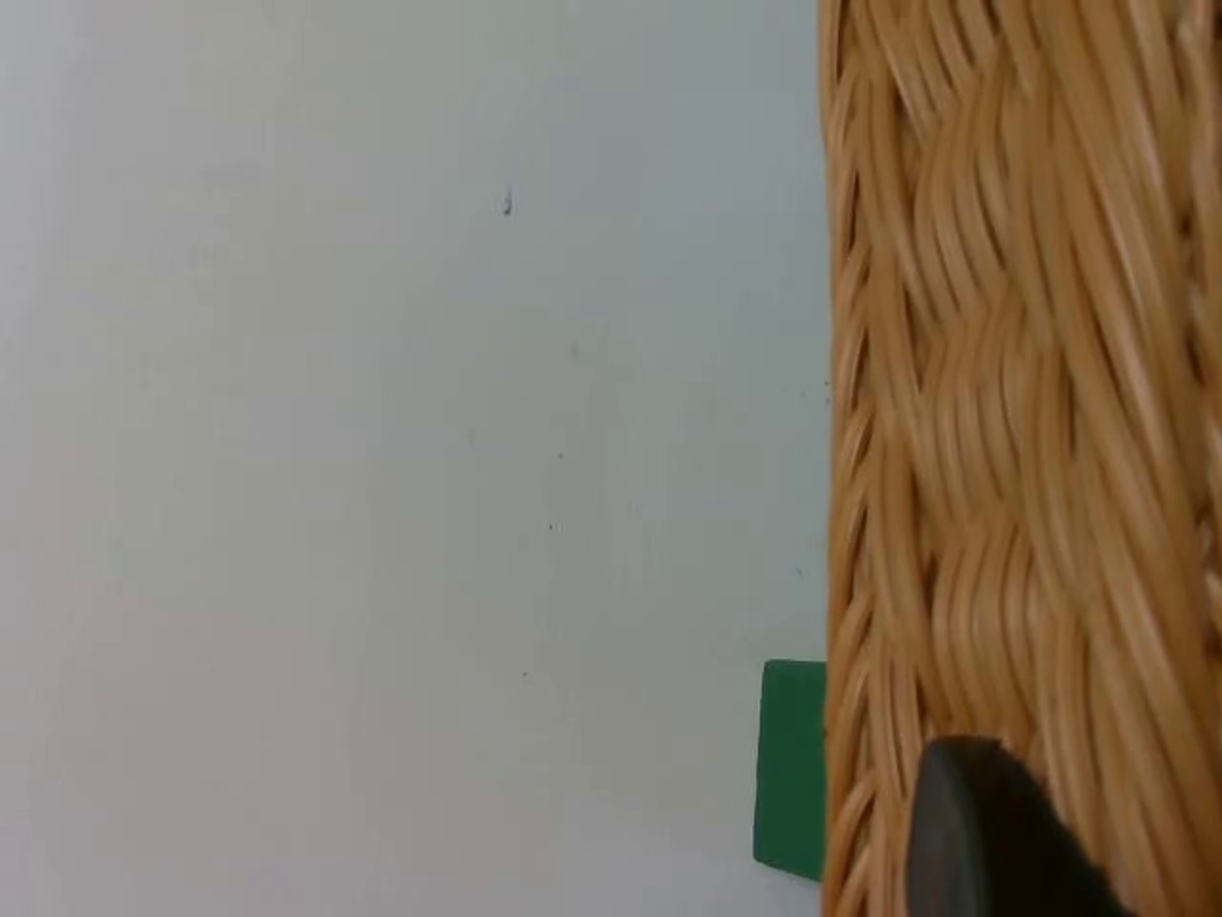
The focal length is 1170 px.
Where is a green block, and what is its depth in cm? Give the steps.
Position in the image: (787, 763)
Edges: (789, 660), (789, 874)
Span in the image = 874 - 660 = 214 px
Actual span: about 4.9 cm
Depth = focal length * actual span / span in the image = 1170 * 4.9 / 214 = 26.8 cm
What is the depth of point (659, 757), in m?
0.288
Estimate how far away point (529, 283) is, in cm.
29.1
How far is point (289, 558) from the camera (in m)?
0.248
